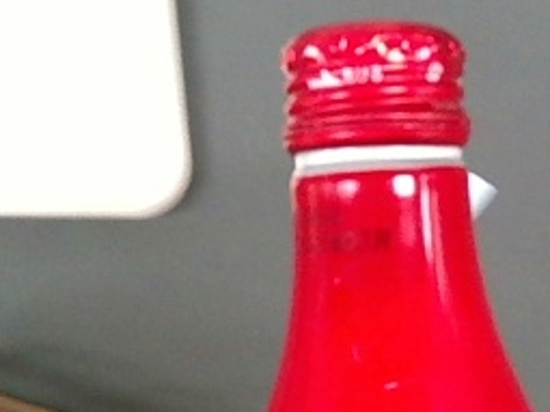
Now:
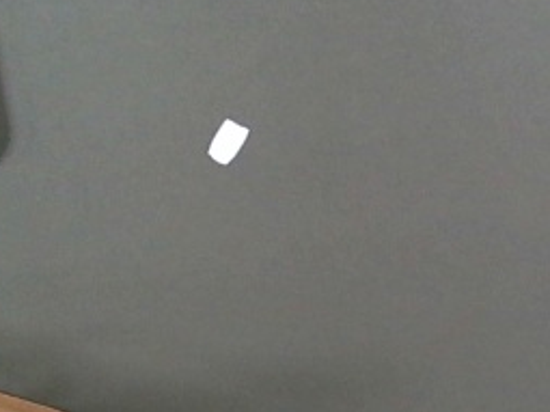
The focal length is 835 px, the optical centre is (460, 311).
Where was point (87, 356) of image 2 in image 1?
out of view
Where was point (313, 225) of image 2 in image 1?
[547, 293]
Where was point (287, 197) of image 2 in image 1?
[523, 261]
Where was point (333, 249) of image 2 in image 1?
out of view
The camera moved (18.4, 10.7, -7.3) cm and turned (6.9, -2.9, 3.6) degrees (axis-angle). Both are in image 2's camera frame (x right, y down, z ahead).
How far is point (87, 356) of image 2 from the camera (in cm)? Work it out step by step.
Match in image 1: out of view, so can't triangulate
Depth ≈ 60.6 cm
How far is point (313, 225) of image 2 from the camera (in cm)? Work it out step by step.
Match in image 1: (547, 293)
Lens distortion: small
Corrected for the turn = (547, 293) rotated by (-6.9, 2.9, -3.6) degrees = (592, 387)
Shift in x = 592 − 313 = 279 px
Pixels from centre = 592 − 460 = 132 px
Depth = (focal length × move right − pixels from centre × move ahead) ÷ shift = (835 × 18.4 − 132 × (-7.3)) ÷ 279 = (15364 − (-963.6)) ÷ 279 = 16327.6 ÷ 279 = 58.5 cm
